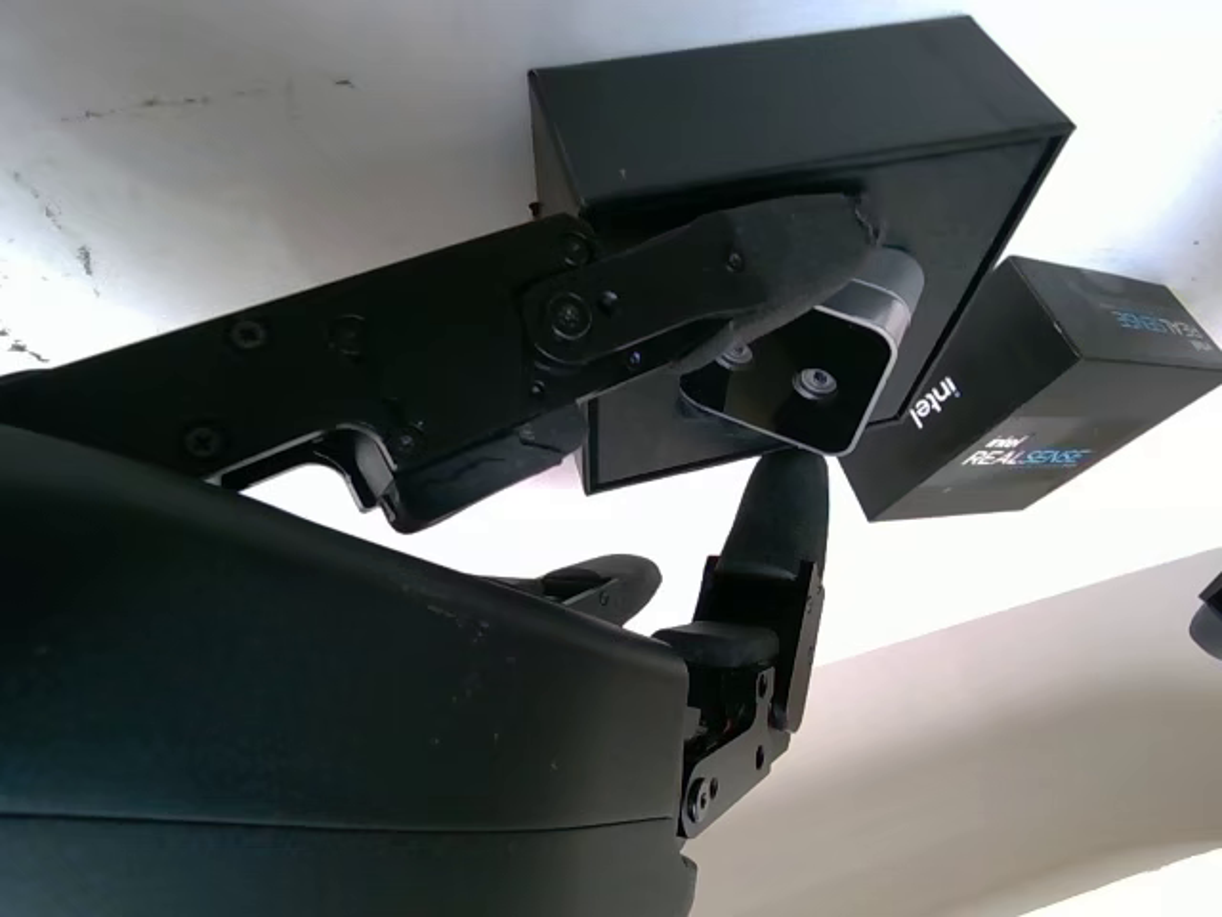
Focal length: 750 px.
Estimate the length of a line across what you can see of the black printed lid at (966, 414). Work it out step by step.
Physical span ≈ 12.3 cm
Edges: (854, 486), (1165, 289)
Span in the image = √((1165 − 854)² + (486 − 289)²) = 368 px
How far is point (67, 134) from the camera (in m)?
0.116
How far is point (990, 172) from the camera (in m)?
0.127
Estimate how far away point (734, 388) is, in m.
0.146
